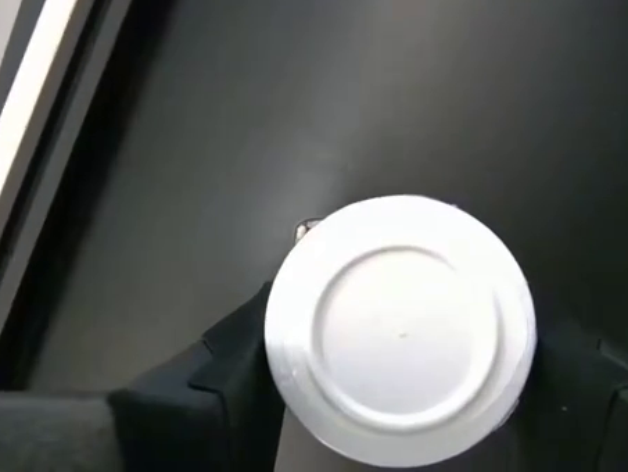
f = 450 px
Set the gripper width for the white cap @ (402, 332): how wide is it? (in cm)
4.3 cm
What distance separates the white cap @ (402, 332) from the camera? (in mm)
69 mm
